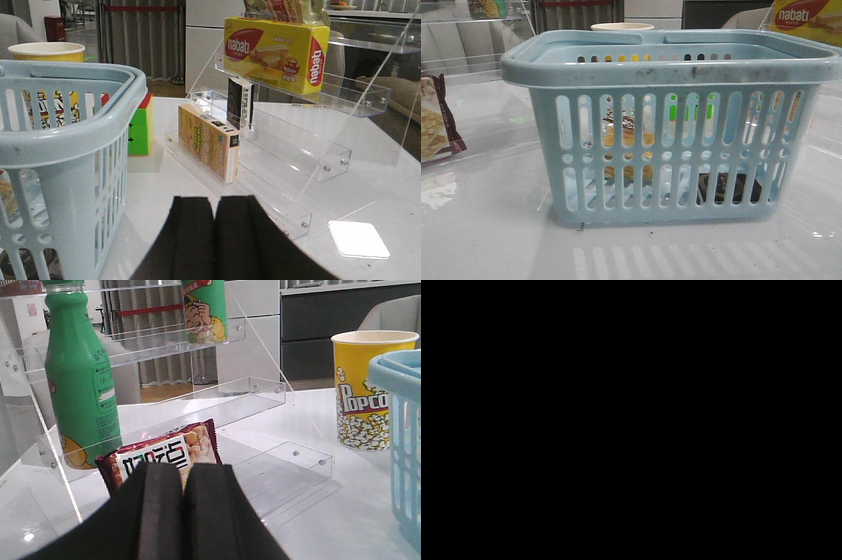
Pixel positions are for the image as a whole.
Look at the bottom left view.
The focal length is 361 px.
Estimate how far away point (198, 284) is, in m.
0.52
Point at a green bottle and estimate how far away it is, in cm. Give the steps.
Position in the image: (79, 371)
Edge pixels: (46, 372), (109, 359)
Span in pixels = sqrt((109 - 46)^2 + (372 - 359)^2) = 64 px
Physical span: about 6.4 cm
Distance from the camera = focal length * physical span / span in pixels = 361 * 6.4 / 64 = 36.1 cm
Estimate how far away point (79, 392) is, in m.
0.36
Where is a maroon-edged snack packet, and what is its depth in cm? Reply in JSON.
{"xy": [162, 456], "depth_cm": 37.7}
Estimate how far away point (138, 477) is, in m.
0.10
